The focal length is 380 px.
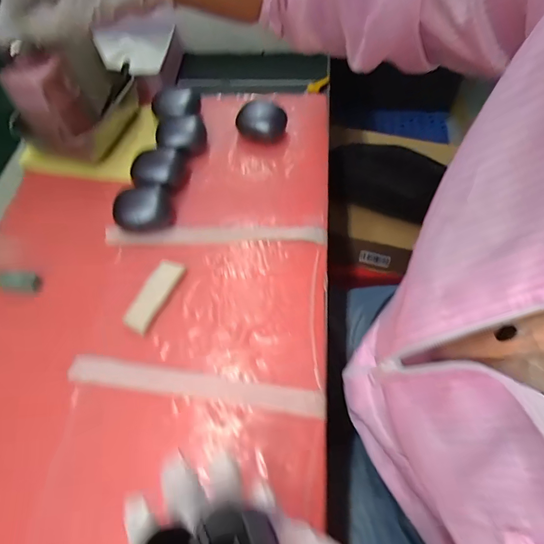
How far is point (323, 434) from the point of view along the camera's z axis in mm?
284

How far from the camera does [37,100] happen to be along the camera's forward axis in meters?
0.373

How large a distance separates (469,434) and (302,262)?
0.667 ft

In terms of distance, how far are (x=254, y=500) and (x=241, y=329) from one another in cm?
15.6

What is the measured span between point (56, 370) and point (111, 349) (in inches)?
1.83

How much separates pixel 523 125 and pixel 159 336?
11.31 inches

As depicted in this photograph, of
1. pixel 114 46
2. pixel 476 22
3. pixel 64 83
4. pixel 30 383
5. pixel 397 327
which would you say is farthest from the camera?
pixel 114 46

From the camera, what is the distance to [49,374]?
0.316 meters

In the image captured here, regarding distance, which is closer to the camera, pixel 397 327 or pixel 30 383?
pixel 397 327

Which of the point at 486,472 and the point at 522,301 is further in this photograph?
the point at 522,301

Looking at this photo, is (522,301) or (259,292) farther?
(259,292)

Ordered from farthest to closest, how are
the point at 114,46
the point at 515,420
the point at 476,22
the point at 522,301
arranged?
the point at 114,46
the point at 476,22
the point at 522,301
the point at 515,420

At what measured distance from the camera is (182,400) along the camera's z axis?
300 millimetres

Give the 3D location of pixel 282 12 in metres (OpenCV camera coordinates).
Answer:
(0.009, -0.224, 0.329)

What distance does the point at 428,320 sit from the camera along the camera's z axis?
0.680ft

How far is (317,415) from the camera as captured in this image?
0.291 metres

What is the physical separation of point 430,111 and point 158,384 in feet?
4.803

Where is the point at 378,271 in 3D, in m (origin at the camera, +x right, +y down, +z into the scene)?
(0.185, 0.000, 0.662)

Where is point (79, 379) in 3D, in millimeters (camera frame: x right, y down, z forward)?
(-158, 88, 312)

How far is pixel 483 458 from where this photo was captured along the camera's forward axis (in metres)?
0.177

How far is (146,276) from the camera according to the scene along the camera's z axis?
35.2cm

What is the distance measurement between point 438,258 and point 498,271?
0.030m

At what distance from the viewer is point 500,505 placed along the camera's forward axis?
0.162 metres
